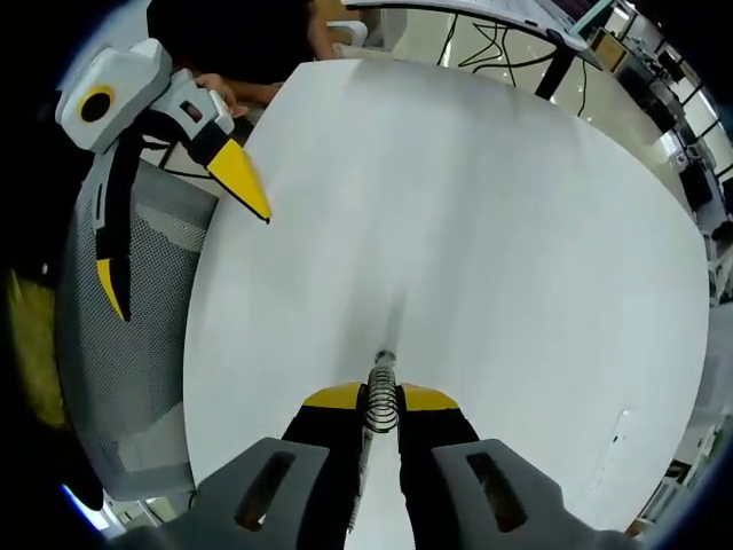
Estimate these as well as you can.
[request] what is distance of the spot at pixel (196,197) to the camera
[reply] approx. 21.1 cm
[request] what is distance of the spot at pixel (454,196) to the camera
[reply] approx. 21.4 cm
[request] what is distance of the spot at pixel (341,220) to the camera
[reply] approx. 21.7 cm
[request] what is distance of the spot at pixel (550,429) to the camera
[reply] approx. 17.0 cm
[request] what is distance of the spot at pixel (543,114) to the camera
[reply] approx. 22.7 cm
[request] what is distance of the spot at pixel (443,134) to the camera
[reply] approx. 22.6 cm
